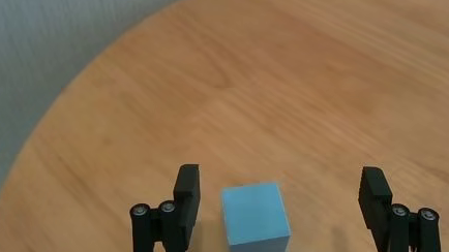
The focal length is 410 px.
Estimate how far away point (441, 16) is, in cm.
39.6
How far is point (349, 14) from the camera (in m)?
0.388
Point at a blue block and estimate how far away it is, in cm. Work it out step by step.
Position in the image: (253, 210)
Opposite edges: (226, 224), (286, 216)
Span in the image = √((286 − 226)² + (224 − 216)²) = 61 px
Physical span ≈ 3.0 cm
Distance = focal length × physical span / span in the image = 410 × 3.0 / 61 = 20.2 cm
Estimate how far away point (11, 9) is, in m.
0.366
